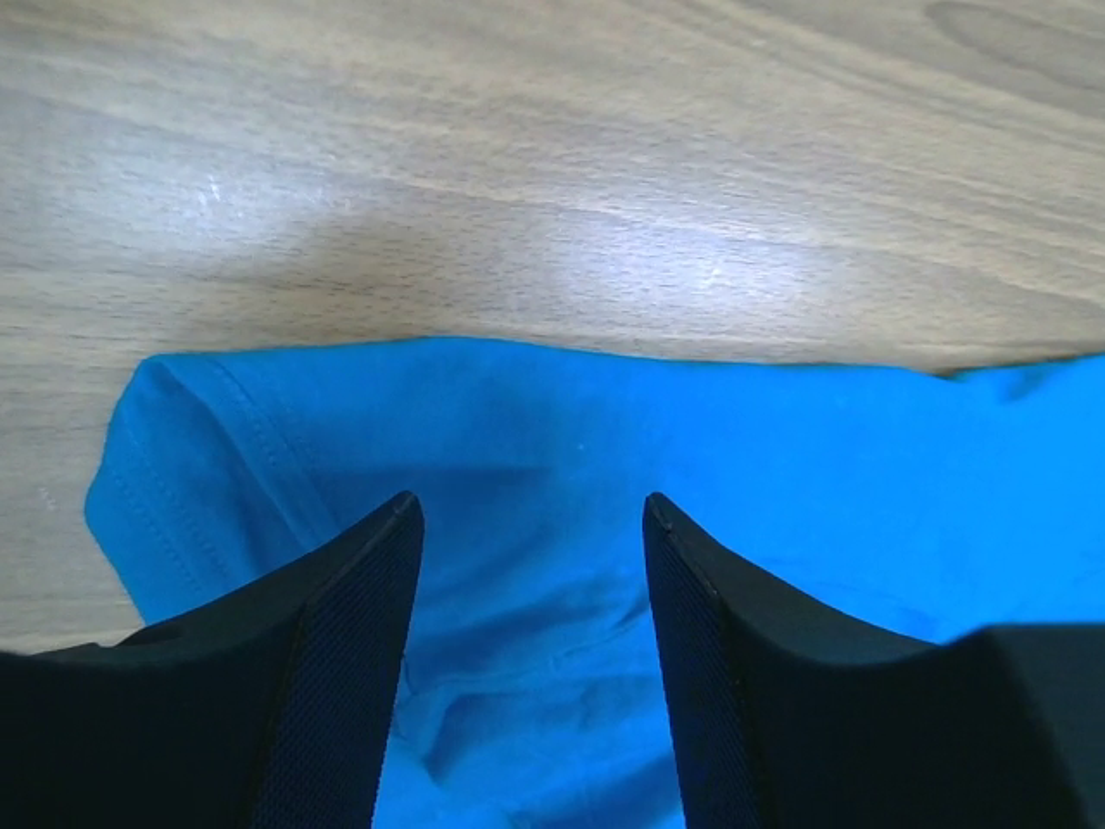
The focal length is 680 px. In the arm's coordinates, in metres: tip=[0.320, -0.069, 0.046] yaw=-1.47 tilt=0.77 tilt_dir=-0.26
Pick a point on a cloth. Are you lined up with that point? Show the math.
Cloth: pixel (922, 501)
Where the gripper would land if it went straight down: (504, 485)
Gap right in the image ~ 0.132 m
Gap up in the image ~ -0.015 m
Image right, in the arm's axes = (cos(yaw), sin(yaw)) = (cos(-1.47), sin(-1.47)) = (0.101, -0.995)
Image up, in the arm's axes = (-sin(yaw), cos(yaw)) = (0.995, 0.101)
Move = gap right * image right + gap up * image up = 0.132 * (0.101, -0.995) + (-0.015) * (0.995, 0.101) = (-0.002, -0.133) m
Goal = tip + move = (0.320, -0.069) + (-0.002, -0.133) = (0.318, -0.202) m
Length of the move = sqrt((-0.002)**2 + (-0.133)**2) = 0.133 m
Lined up (within 0.02 m)? 0.133 >= 0.02, so no
